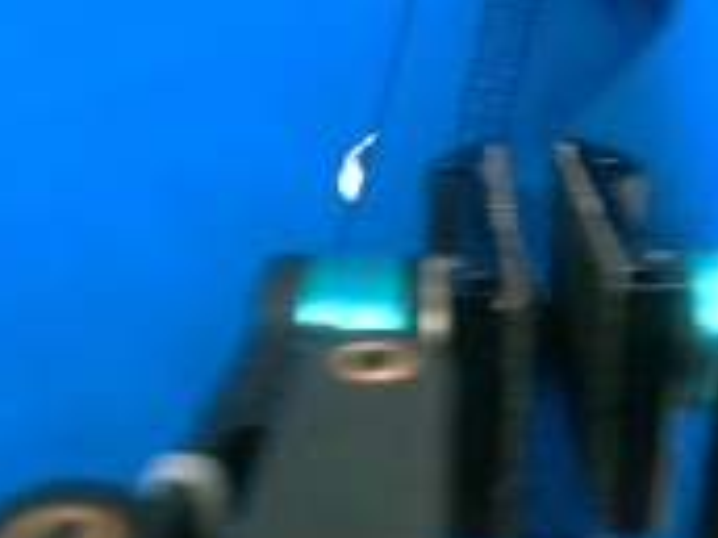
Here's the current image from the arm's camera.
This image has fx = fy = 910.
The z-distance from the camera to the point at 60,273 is 13 cm.
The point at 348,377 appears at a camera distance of 7 cm.
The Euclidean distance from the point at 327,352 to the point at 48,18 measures 10 cm.
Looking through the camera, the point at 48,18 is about 15 cm away.
